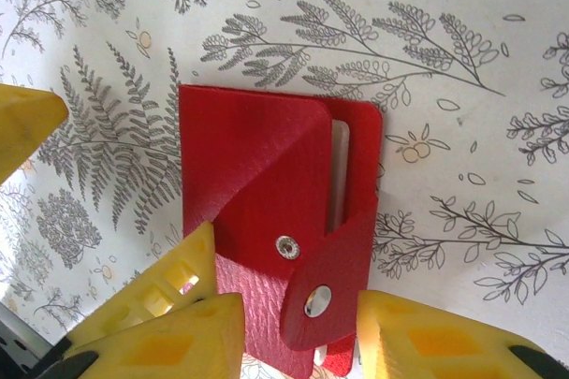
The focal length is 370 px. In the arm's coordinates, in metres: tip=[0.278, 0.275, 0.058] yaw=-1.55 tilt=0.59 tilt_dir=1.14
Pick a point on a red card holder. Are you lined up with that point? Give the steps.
Red card holder: at (257, 147)
Spot straight below the gripper: (324, 287)
Offset right in the picture ≈ -0.034 m
Offset up in the picture ≈ 0.037 m
Picture right, in the arm's axes = (cos(yaw), sin(yaw)) = (cos(-1.55), sin(-1.55)) = (0.021, -1.000)
Picture up, in the arm's axes = (-sin(yaw), cos(yaw)) = (1.000, 0.021)
Move = offset right × picture right + offset up × picture up = -0.034 × (0.021, -1.000) + 0.037 × (1.000, 0.021) = (0.036, 0.035) m
Goal = tip + move = (0.278, 0.275) + (0.036, 0.035) = (0.314, 0.310) m
Distance to move = √(0.036² + 0.035²) = 0.050 m
Lined up (within 0.02 m)? 0.050 ≥ 0.02, so no
